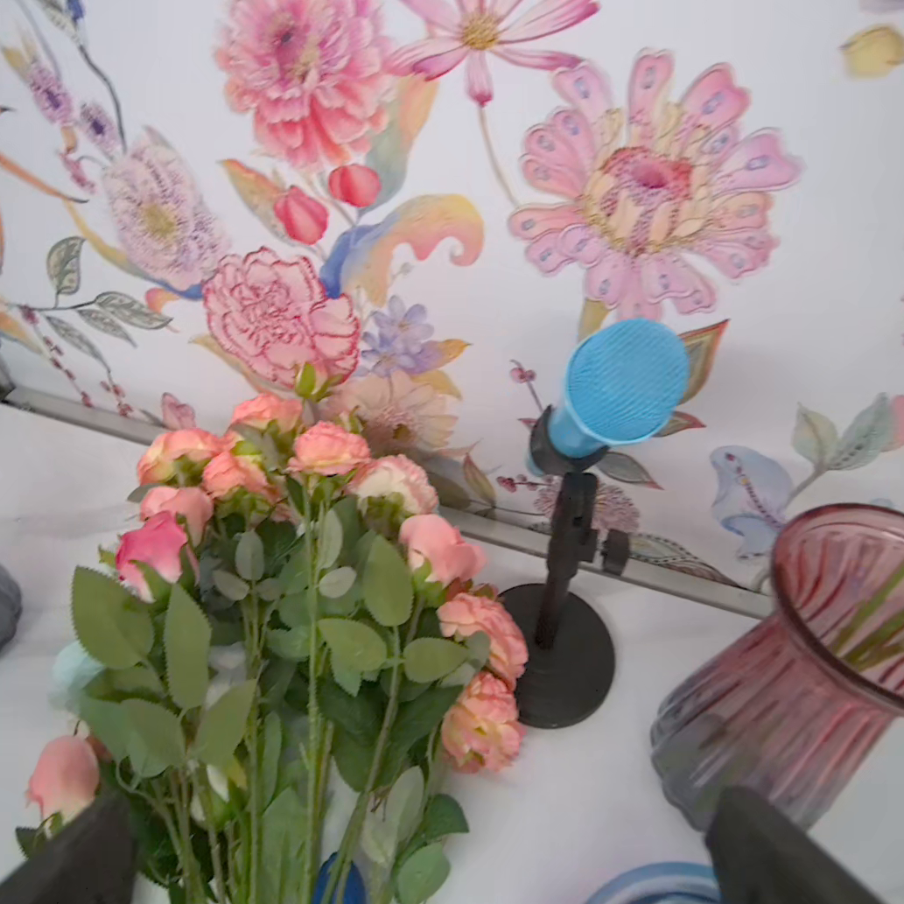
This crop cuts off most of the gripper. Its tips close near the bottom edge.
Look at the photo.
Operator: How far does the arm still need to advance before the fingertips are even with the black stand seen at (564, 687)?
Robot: About 27.3 cm
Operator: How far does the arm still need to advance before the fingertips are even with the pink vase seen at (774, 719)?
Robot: About 16.3 cm
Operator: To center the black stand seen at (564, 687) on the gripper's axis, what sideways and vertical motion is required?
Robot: Right 10.5 cm, down 22.2 cm
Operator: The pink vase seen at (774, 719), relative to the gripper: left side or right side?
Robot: Right
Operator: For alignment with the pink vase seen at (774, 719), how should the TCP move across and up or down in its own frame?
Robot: Right 18.2 cm, down 14.1 cm
